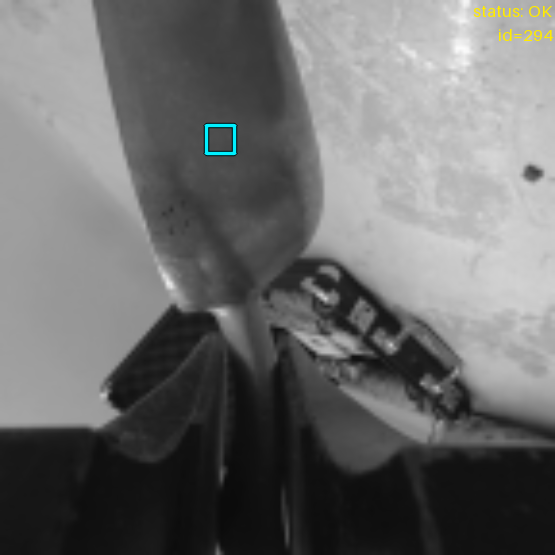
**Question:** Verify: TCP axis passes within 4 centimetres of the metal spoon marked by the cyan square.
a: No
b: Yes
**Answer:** a: No

